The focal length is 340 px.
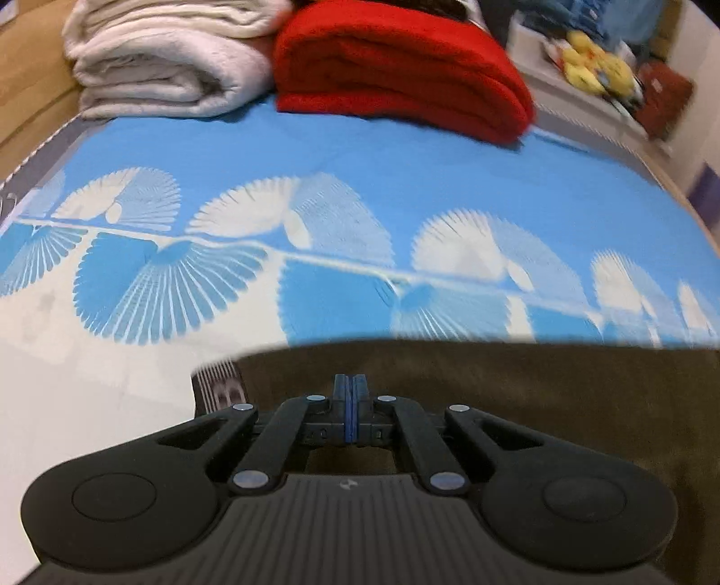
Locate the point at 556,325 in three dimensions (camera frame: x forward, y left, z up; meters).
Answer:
(0.392, -0.274, -0.028)

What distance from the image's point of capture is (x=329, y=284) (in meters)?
0.390

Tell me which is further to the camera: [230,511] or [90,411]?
[90,411]

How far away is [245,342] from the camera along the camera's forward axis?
0.334 m

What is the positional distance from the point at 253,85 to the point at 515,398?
2.373 feet

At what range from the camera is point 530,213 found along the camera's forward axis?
0.535 metres

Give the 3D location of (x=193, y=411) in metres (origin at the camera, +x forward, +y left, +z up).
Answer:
(0.284, 0.153, -0.102)

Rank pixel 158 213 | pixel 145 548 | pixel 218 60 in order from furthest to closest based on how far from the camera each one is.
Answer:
pixel 218 60 → pixel 158 213 → pixel 145 548

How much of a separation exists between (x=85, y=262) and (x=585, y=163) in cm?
117.0

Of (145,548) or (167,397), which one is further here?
(167,397)

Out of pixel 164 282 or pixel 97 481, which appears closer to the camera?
pixel 97 481

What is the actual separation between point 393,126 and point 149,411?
0.678 metres

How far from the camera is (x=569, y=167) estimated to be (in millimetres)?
692

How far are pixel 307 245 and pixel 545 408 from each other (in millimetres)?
337

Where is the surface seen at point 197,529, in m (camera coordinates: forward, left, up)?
(0.044, 0.027, -0.039)

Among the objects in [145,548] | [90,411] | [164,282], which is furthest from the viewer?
[164,282]

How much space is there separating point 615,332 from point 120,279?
2.327 feet

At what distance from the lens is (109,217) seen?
0.417m

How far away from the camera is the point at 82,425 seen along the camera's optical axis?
0.812ft

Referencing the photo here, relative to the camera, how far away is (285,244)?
1.375 feet

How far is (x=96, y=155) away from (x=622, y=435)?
1.006 metres

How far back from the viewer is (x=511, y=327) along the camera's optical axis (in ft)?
1.254

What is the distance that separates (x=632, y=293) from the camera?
45.4 cm
